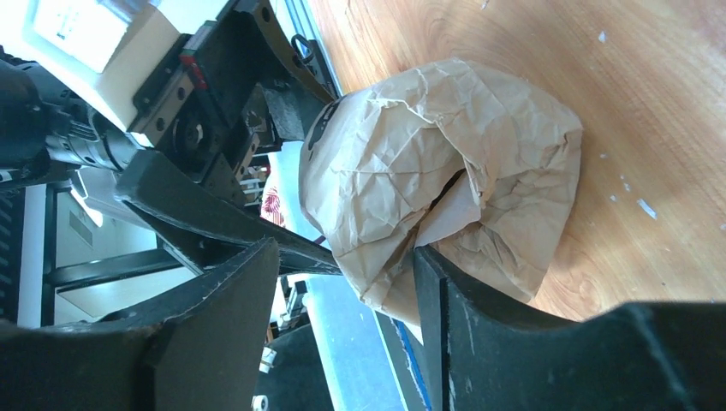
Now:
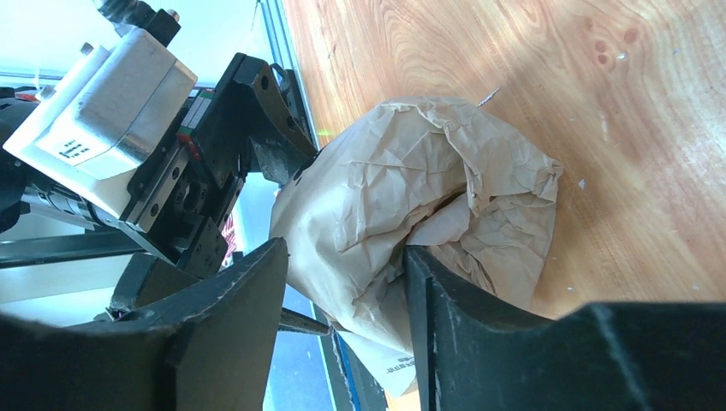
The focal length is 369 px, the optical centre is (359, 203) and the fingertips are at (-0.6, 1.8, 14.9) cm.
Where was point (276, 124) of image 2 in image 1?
[281, 59]
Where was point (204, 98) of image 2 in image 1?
[207, 26]
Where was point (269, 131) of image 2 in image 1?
[276, 69]
